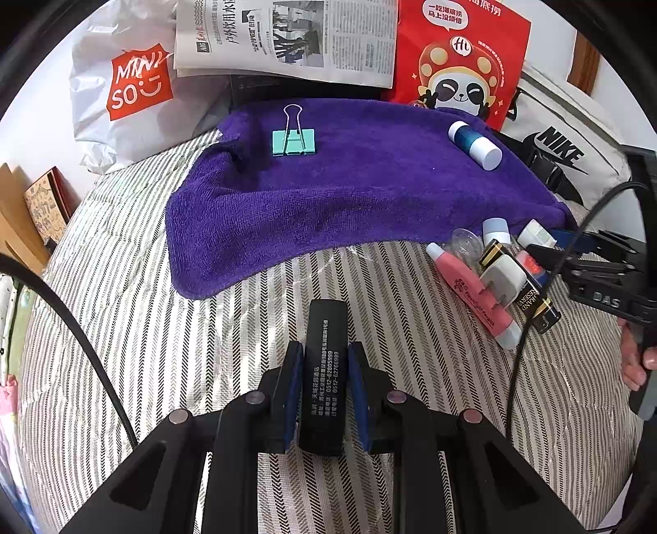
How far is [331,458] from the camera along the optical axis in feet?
0.32

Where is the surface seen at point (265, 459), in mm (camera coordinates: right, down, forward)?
(-28, 83, 97)

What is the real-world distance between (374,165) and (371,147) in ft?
0.13

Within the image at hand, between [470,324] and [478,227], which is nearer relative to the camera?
[470,324]

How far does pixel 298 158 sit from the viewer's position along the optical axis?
21.8cm

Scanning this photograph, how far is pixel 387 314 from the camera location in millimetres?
141

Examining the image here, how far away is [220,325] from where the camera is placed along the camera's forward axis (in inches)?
5.26

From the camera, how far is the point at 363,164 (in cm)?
21.7

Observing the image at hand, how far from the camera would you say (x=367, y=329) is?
135 millimetres

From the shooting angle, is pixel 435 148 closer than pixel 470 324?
No

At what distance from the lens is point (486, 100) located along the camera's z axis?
10.05 inches

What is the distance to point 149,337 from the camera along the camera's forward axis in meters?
0.13

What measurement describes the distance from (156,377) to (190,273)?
65mm

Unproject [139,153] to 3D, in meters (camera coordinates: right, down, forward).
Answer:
(-0.243, -0.172, 0.232)

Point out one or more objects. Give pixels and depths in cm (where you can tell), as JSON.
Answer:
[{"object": "newspaper", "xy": [287, 37]}, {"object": "red panda bag", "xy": [459, 61]}, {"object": "white Miniso bag", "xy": [131, 90]}, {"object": "green binder clip", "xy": [294, 141], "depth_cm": 21.6}, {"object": "purple towel", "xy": [349, 192], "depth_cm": 14.0}, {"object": "blue-and-white bottle", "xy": [474, 143], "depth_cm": 23.2}]

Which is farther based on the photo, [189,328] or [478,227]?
[478,227]

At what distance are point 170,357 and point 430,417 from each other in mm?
133

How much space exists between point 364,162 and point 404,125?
123 millimetres
